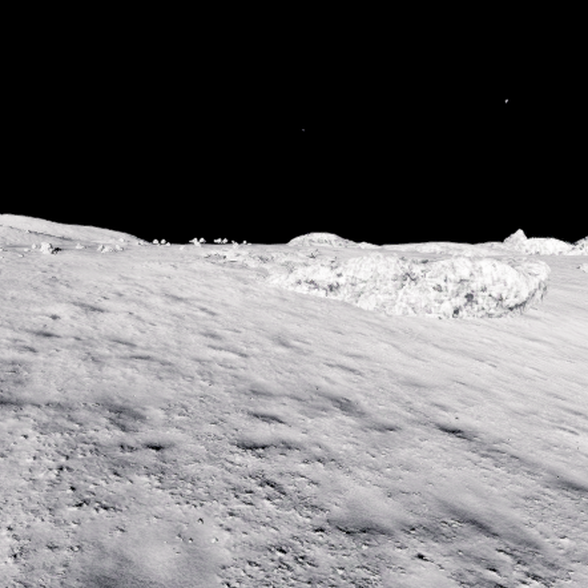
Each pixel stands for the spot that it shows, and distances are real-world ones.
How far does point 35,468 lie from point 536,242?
41124 mm

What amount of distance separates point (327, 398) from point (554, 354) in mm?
10090

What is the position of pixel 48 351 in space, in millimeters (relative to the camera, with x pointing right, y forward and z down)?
(-5228, 9994, 1183)

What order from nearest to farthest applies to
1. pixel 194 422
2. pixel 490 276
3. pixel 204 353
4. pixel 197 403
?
pixel 194 422
pixel 197 403
pixel 204 353
pixel 490 276

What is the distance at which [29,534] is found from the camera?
181 inches

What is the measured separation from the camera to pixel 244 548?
4.73m

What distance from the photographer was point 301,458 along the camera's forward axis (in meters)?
6.71

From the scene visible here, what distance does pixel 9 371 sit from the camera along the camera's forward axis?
8680 mm

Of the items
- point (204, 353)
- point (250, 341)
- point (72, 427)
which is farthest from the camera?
point (250, 341)

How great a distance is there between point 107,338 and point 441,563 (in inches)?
366

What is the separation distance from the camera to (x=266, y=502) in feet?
18.3

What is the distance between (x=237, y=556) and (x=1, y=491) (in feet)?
8.77

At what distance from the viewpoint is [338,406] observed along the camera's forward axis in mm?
8963

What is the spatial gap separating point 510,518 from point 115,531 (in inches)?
191

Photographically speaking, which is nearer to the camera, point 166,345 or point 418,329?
point 166,345

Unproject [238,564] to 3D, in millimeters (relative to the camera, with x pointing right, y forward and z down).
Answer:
(-496, 4509, 2575)

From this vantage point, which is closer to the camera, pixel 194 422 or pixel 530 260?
pixel 194 422

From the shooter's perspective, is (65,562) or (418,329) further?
(418,329)

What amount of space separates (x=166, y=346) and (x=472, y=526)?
26.7 feet

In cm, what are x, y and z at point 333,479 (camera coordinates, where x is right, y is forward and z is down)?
(58, 624, 255)

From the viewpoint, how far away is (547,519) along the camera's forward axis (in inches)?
234

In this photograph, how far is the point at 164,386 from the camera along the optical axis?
8.84 metres

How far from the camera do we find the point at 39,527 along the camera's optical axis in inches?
185
